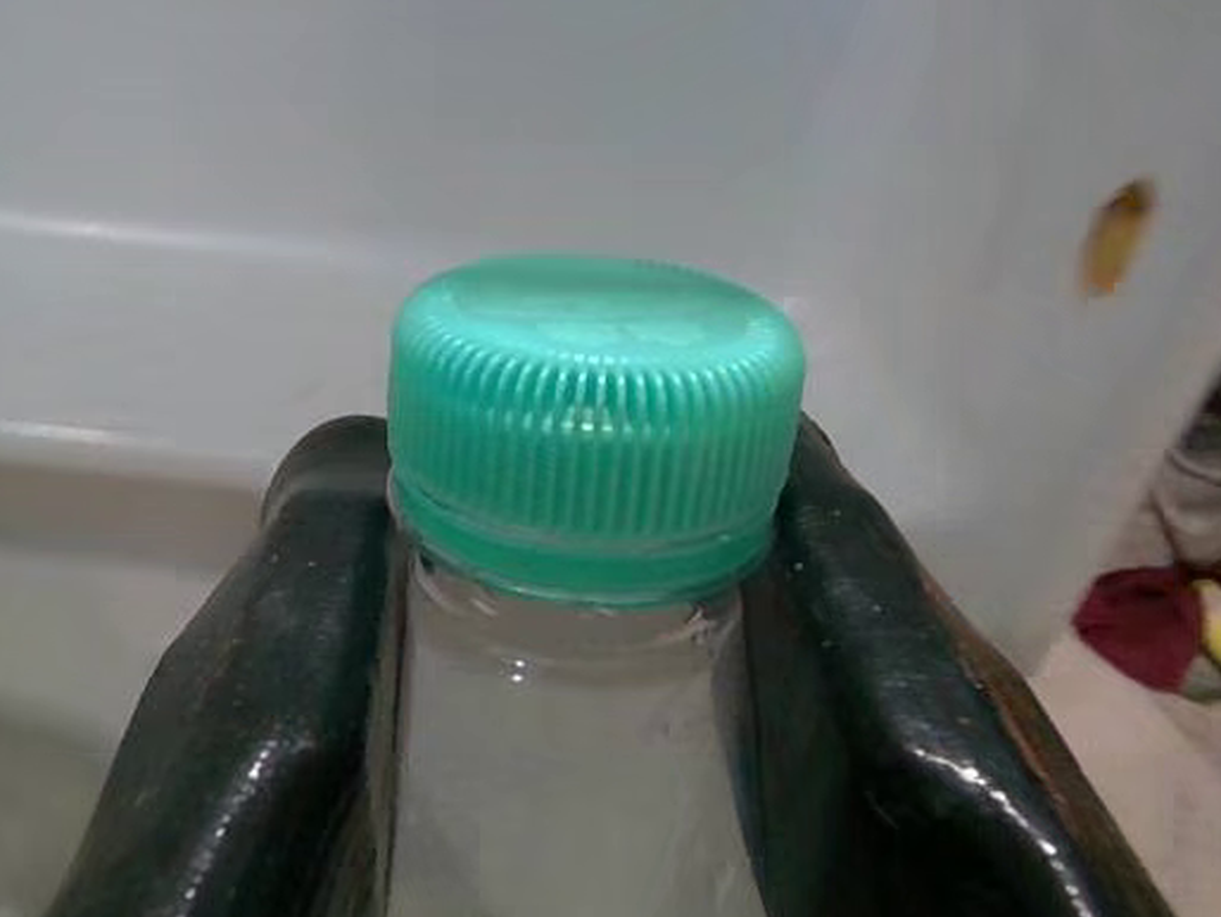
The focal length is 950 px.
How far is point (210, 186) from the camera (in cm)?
18.8
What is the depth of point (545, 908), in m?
0.092
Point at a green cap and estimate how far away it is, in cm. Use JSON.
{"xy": [592, 409], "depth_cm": 6.2}
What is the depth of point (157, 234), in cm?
19.1
